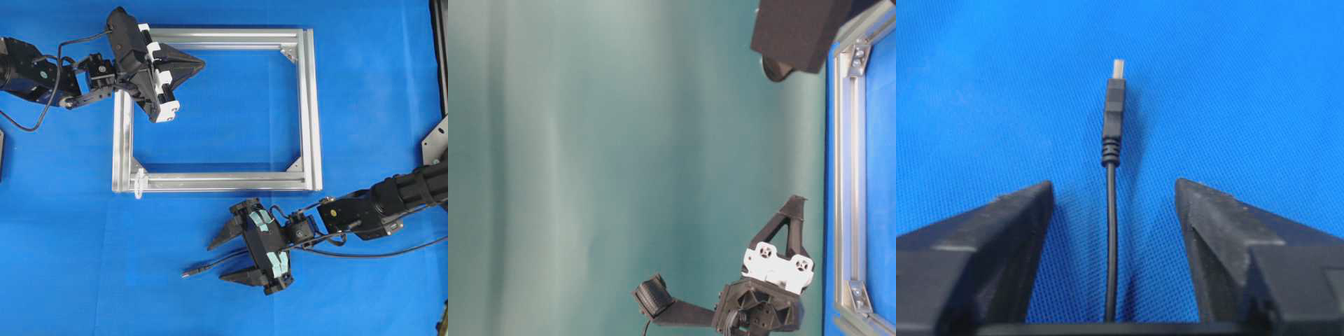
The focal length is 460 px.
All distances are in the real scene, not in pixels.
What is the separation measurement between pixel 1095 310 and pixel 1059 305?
0.47 inches

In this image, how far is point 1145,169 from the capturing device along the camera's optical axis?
0.17m

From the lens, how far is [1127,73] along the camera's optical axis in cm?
19.7

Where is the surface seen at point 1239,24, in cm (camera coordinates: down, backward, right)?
(-6.9, -21.0, 5.6)

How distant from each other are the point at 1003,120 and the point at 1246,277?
5.00 inches

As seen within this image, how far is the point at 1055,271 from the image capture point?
0.15m

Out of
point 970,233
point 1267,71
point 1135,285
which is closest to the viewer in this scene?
point 970,233

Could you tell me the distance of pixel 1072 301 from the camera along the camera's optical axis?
0.15 meters

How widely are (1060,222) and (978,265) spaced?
2.85 inches

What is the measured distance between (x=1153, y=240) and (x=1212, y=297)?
0.04m

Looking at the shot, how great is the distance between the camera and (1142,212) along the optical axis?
16.5 cm

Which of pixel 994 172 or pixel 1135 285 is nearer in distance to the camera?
pixel 1135 285

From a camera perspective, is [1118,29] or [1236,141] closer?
[1236,141]

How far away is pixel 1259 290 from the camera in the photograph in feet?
0.28

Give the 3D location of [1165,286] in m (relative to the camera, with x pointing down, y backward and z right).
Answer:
(0.037, -0.152, 0.016)

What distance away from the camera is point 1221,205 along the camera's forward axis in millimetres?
122

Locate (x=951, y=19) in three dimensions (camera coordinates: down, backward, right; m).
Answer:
(-0.074, -0.217, -0.079)

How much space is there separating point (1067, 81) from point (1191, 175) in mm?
68

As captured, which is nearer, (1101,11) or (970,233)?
(970,233)

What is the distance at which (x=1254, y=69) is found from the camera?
0.20m

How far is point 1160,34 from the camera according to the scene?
208 mm

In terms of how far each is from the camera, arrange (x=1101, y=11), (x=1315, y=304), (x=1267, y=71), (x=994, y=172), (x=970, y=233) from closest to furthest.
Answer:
(x=1315, y=304) < (x=970, y=233) < (x=994, y=172) < (x=1267, y=71) < (x=1101, y=11)
